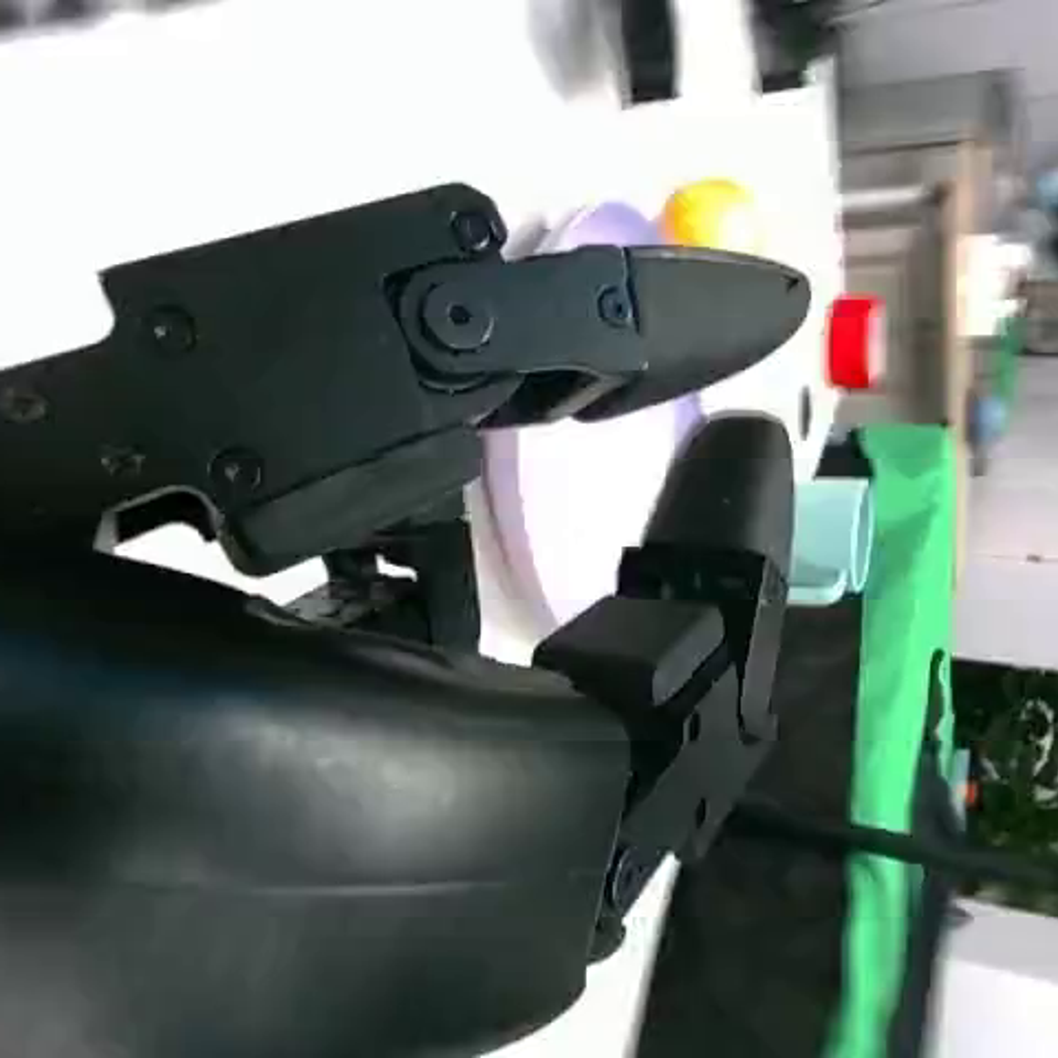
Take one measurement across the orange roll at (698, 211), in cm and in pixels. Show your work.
Physical size ≈ 5.4 cm
Opposite edges: (664, 207), (760, 219)
Apparent size = √((760 − 664)² + (219 − 207)²) = 97 px
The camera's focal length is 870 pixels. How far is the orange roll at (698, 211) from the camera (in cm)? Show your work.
Distance = focal length × physical size ÷ apparent size = 870 × 5.4 ÷ 97 = 48.4 cm
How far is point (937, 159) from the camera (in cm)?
181.8
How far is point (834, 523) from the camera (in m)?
0.558
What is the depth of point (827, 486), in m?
0.580
